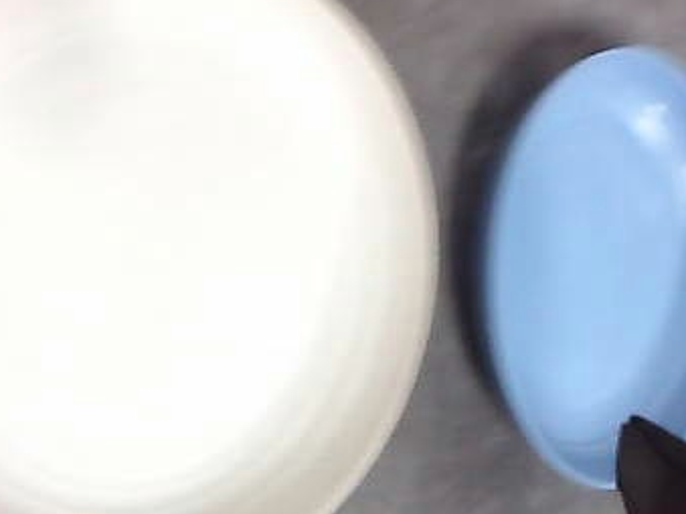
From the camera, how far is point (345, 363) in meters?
0.344

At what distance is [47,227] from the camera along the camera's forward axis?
27.2cm

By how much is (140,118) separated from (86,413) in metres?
0.095

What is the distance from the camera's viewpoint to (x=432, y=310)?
383 millimetres

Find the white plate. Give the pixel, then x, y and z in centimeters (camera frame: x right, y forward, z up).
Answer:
[136,258], at (-6.6, 29.1, 0.0)

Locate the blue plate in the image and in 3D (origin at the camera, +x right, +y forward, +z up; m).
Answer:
(616,258), at (0.131, 0.452, 0.000)

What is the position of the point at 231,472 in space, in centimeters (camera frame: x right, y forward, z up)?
(-3.8, 31.6, -7.4)

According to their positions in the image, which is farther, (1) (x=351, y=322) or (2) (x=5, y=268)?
(1) (x=351, y=322)

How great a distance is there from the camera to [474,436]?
40.6 cm

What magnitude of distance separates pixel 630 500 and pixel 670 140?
0.380 m

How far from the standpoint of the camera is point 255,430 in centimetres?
32.4

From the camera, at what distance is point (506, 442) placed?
1.382 ft

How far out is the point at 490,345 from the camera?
378 mm

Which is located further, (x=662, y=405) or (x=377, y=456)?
(x=662, y=405)

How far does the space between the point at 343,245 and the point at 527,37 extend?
5.63 inches

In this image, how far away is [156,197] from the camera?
0.968 ft

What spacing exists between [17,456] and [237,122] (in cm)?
13.0

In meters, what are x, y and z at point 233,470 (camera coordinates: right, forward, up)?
(-0.038, 0.317, -0.073)

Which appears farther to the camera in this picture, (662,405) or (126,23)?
(662,405)
